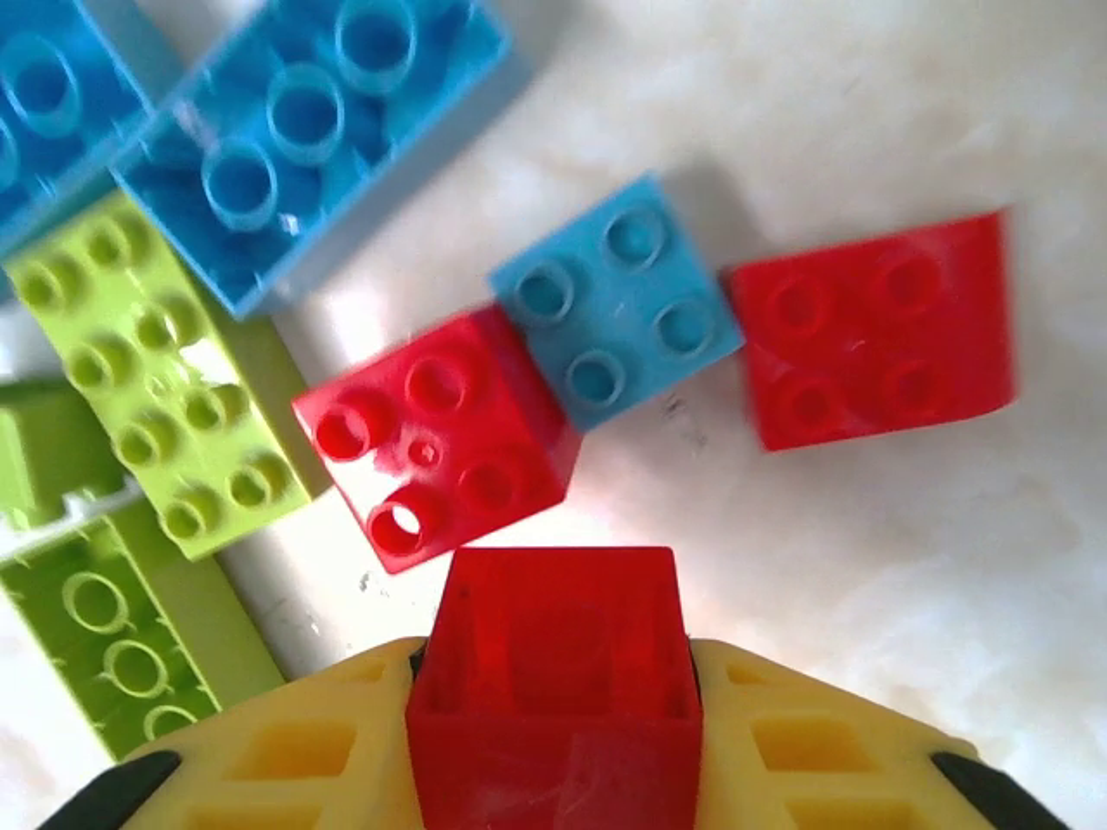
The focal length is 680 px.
For the small blue lego at [616, 303], the width is 3.1 centimetres.
The studs-up red lego at [531, 744] and the small blue lego at [616, 303] are 6.7 centimetres apart.
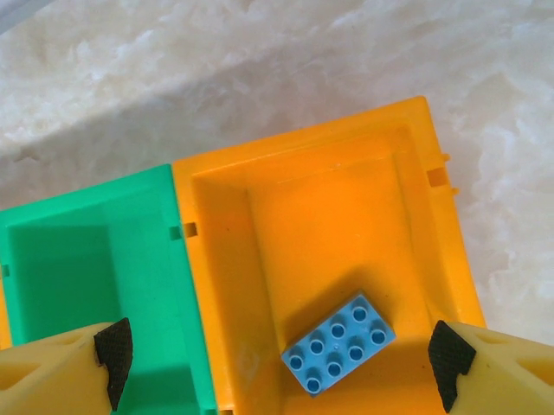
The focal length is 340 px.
For the blue brick, the width is 3.1 centimetres.
The blue brick at [355, 333] and the orange bin at [303, 220] are 7.7 centimetres apart.
